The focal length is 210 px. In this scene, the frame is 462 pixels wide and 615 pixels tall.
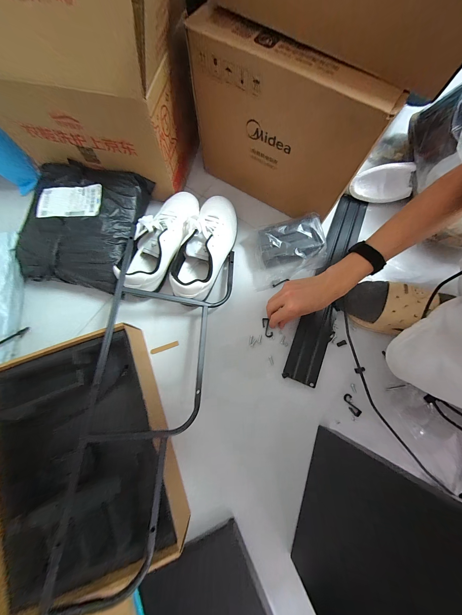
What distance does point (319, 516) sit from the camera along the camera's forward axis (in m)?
0.37

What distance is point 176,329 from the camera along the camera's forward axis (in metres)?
0.47

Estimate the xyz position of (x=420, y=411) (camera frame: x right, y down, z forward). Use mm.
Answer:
(374, 205, 422)

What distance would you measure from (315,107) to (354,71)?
0.06 meters

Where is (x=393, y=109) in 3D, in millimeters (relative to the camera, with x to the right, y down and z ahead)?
(214, -261, 282)

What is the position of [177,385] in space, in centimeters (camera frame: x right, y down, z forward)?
(-10.7, 15.6, 42.8)

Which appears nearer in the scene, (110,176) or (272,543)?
(272,543)

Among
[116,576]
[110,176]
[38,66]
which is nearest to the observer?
[116,576]

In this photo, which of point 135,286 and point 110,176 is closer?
point 135,286

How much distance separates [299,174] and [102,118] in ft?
1.24

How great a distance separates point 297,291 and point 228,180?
371 millimetres

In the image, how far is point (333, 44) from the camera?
33.0cm

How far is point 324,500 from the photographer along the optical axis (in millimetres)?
381

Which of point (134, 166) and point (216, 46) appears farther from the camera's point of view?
point (134, 166)

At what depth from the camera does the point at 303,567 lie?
327mm

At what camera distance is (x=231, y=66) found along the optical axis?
1.103ft

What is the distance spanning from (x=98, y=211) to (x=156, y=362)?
342 mm

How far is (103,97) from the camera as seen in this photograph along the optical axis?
0.35m

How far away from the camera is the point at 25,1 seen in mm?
291

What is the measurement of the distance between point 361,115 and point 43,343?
702mm

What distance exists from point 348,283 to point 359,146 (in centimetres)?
21.5

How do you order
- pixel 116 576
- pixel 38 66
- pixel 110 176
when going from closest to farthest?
1. pixel 116 576
2. pixel 38 66
3. pixel 110 176

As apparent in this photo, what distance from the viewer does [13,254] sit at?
1.493 ft
